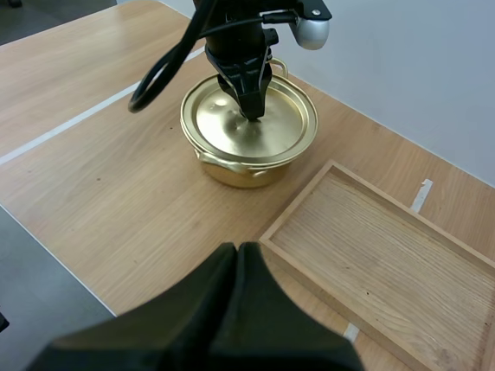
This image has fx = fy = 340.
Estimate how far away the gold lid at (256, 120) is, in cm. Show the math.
Real size ≈ 16.7 cm
Edge pixels: (181, 122), (317, 120)
Apparent size = √((317 - 181)² + (122 - 120)²) = 136 px
Depth = focal length · real size / apparent size = 340 · 16.7 / 136 = 41.8 cm
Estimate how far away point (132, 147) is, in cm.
45.1
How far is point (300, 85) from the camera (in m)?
0.594
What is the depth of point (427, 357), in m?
0.332
